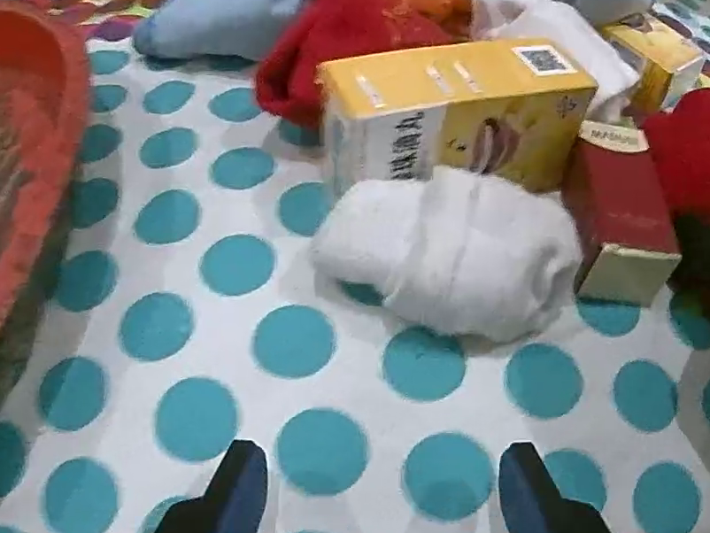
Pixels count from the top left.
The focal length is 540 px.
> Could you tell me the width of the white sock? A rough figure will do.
45mm
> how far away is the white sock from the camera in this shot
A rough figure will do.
138mm
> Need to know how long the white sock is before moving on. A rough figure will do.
74mm
